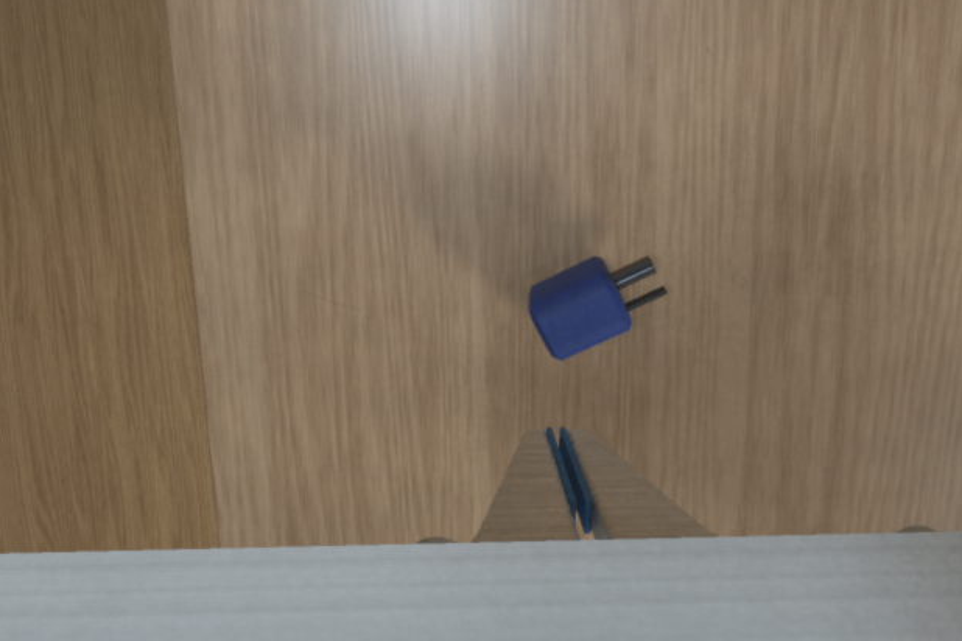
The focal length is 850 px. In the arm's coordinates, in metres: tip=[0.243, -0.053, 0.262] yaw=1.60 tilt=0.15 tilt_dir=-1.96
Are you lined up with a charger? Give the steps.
Charger: pixel (587, 304)
Going straight down, the gripper lands at: (540, 184)
Offset right in the picture ≈ 0.016 m
Offset up in the picture ≈ -0.037 m
Picture right, in the arm's axes = (cos(yaw), sin(yaw)) = (cos(1.60), sin(1.60)) = (-0.029, 1.000)
Picture up, in the arm's axes = (-sin(yaw), cos(yaw)) = (-1.000, -0.029)
Move = offset right × picture right + offset up × picture up = 0.016 × (-0.029, 1.000) + (-0.037) × (-1.000, -0.029) = (0.037, 0.017) m
Target = tip + move = (0.243, -0.053) + (0.037, 0.017) = (0.280, -0.036) m
Length of the move = √(0.037² + 0.017²) = 0.041 m
Lined up (within 0.02 m)? 0.041 ≥ 0.02, so no
